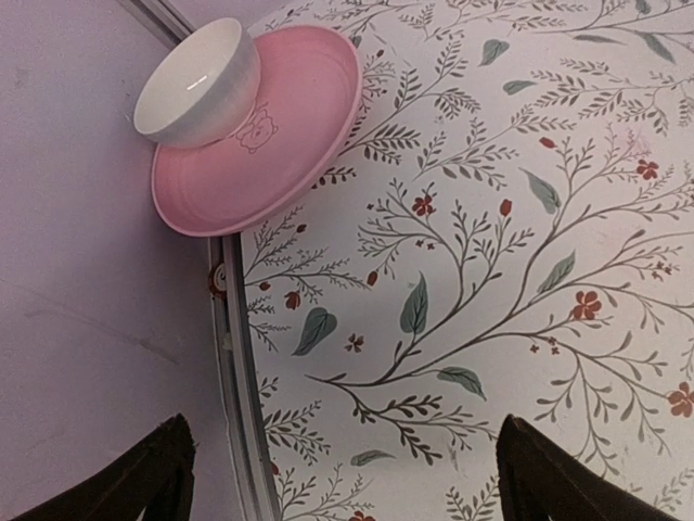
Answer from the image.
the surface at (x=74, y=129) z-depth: 22 centimetres
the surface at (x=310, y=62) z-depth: 27 centimetres
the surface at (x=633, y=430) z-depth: 13 centimetres
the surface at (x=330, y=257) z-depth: 22 centimetres
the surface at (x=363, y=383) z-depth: 19 centimetres
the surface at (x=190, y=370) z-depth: 26 centimetres
